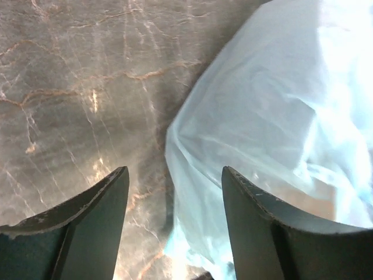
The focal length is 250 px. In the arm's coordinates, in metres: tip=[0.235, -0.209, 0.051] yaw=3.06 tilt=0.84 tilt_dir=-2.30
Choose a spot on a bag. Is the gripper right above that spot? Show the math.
Bag: pixel (288, 116)
Where the gripper would land: (140, 153)
Gap right in the image ≈ 0.048 m
Gap up in the image ≈ 0.033 m
Image right, in the arm's axes = (cos(yaw), sin(yaw)) = (cos(3.06), sin(3.06)) = (-0.997, 0.082)
Image up, in the arm's axes = (-sin(yaw), cos(yaw)) = (-0.082, -0.997)
Move = gap right × image right + gap up × image up = 0.048 × (-0.997, 0.082) + 0.033 × (-0.082, -0.997) = (-0.051, -0.029) m
Target = tip + move = (0.235, -0.209) + (-0.051, -0.029) = (0.184, -0.238) m
Length of the move = √((-0.051)² + (-0.029)²) = 0.059 m
Lined up (within 0.02 m)? 0.059 ≥ 0.02, so no
